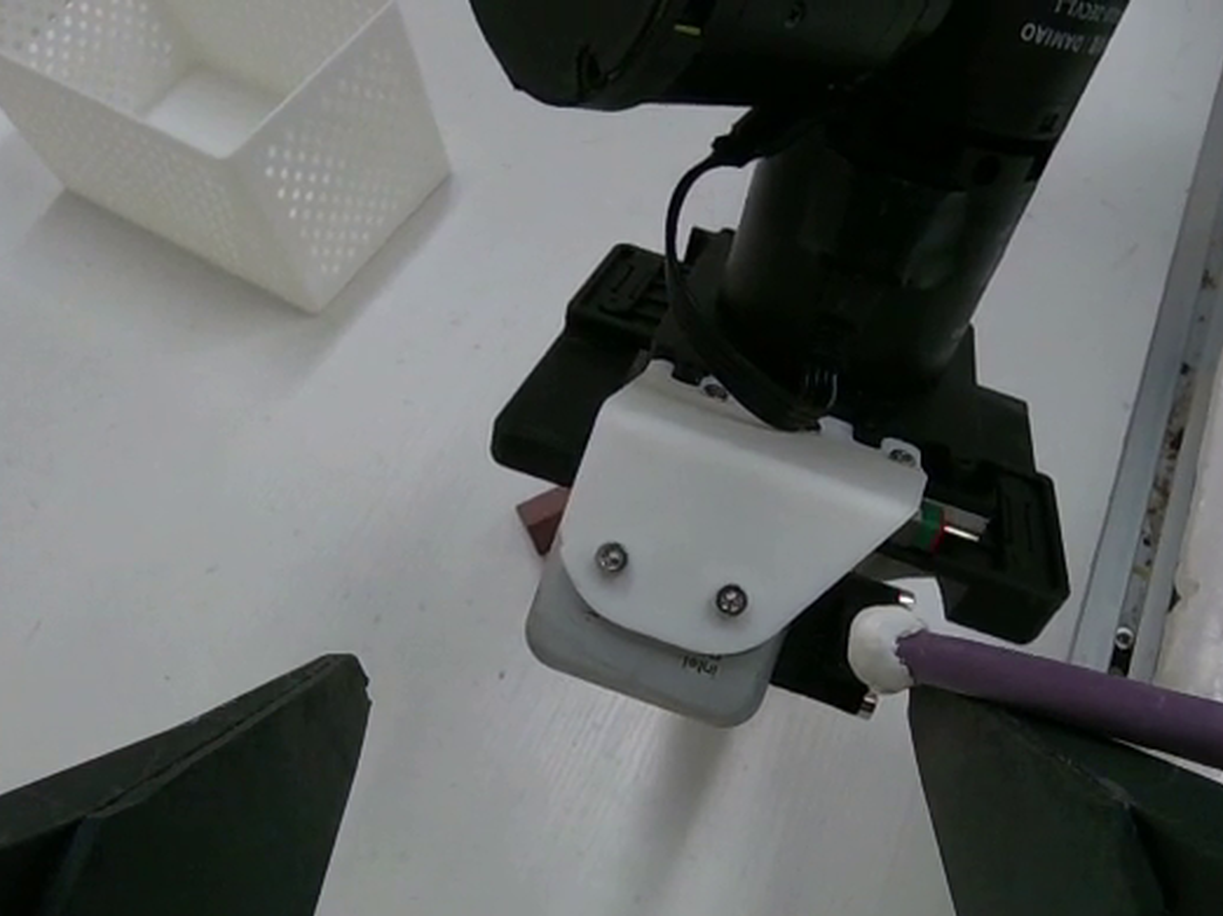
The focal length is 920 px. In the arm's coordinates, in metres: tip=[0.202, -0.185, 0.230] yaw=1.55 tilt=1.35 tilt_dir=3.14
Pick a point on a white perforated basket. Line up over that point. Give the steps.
White perforated basket: at (261, 130)
Spot straight below the gripper: (629, 675)
Offset right in the image: about -0.173 m
Offset up in the image: about 0.290 m
Image right, in the arm's axes = (cos(yaw), sin(yaw)) = (cos(1.55), sin(1.55)) = (0.021, 1.000)
Image up, in the arm's axes = (-sin(yaw), cos(yaw)) = (-1.000, 0.021)
Move = offset right * image right + offset up * image up = -0.173 * (0.021, 1.000) + 0.290 * (-1.000, 0.021) = (-0.294, -0.167) m
Target = tip + move = (0.202, -0.185) + (-0.294, -0.167) = (-0.092, -0.352) m
Length of the move = sqrt((-0.294)^2 + (-0.167)^2) = 0.338 m
Lined up already (within 0.02 m)? 0.338 >= 0.02, so no
